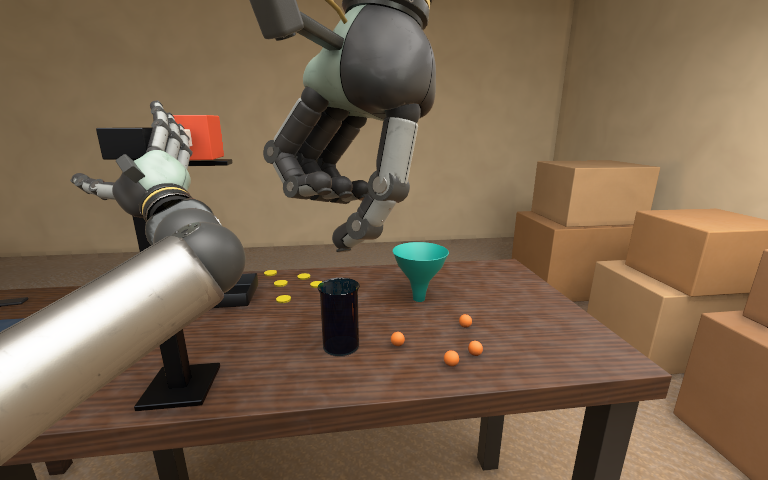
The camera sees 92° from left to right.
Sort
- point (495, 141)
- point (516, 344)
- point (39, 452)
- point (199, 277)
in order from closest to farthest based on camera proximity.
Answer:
point (199, 277) < point (39, 452) < point (516, 344) < point (495, 141)

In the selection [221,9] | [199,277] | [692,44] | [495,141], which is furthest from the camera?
[495,141]

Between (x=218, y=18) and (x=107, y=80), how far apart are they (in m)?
1.115

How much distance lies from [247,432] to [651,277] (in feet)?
6.984

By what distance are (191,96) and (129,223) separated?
1.383 m

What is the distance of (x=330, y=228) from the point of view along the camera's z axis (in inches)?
152.83

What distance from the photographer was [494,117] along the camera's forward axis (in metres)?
3.758

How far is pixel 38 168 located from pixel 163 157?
13.459ft

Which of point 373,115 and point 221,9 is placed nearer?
point 373,115

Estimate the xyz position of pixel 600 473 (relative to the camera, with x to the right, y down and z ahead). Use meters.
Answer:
(0.439, 0.473, 0.748)

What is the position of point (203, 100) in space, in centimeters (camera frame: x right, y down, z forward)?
(-164.7, -127.3, 337.1)

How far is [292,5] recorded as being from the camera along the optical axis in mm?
192

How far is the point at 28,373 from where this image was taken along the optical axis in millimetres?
231

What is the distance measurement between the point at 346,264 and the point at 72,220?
267.2 cm

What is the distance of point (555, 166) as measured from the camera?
2619 millimetres

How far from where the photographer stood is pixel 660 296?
175.4 centimetres

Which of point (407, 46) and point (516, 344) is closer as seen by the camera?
point (407, 46)

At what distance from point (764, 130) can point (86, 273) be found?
4.846 meters

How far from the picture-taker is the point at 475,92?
12.010ft

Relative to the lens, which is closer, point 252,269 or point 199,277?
point 199,277

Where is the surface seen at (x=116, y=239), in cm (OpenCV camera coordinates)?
(-263.3, -0.5, 363.6)

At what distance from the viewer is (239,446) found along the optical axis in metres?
1.470

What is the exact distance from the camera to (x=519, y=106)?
375.8 cm
